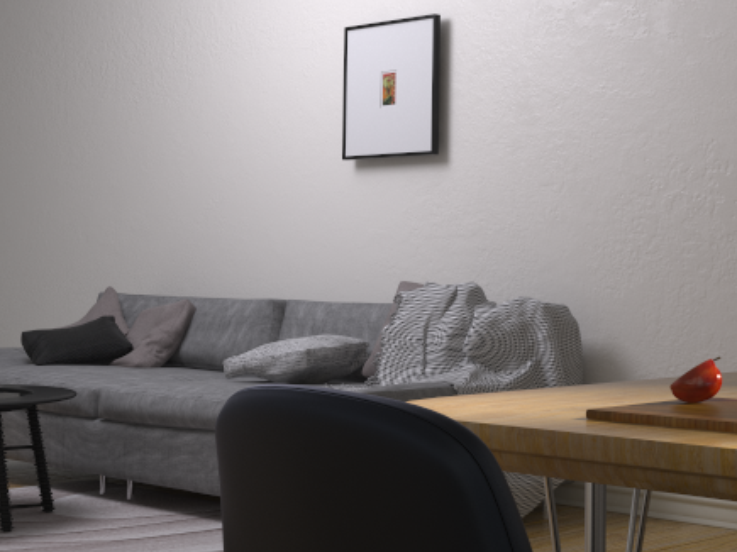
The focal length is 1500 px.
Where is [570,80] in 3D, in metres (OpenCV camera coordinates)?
(0.76, -0.74, 5.63)

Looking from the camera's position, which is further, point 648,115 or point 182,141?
point 182,141

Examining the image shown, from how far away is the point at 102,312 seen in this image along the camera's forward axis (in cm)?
719

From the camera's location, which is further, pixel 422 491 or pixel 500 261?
pixel 500 261

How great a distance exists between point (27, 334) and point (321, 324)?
1.50 m

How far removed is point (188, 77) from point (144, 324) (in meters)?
1.32

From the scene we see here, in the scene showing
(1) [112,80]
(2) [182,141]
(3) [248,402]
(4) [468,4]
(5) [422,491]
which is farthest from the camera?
(1) [112,80]

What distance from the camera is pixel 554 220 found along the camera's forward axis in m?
5.69

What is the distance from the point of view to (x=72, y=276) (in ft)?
27.4

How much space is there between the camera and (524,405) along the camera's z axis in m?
1.64

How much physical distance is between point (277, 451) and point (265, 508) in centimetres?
7

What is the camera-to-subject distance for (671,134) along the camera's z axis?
5255mm

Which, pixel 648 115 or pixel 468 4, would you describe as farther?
pixel 468 4

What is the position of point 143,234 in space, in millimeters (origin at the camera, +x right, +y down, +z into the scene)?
(-1115, -216, 7848)

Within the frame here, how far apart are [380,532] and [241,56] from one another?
20.6 feet

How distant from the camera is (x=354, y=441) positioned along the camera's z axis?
3.57 feet

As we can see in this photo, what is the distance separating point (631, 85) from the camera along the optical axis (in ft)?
17.7

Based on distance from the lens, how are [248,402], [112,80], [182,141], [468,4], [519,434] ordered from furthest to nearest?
1. [112,80]
2. [182,141]
3. [468,4]
4. [519,434]
5. [248,402]

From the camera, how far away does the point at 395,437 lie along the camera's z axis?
106cm

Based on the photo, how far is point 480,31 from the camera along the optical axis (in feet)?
19.7

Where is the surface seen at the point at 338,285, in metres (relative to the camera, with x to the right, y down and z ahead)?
(-0.13, 0.04, 6.67)

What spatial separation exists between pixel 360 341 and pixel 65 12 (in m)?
3.49

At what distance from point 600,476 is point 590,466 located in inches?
0.5
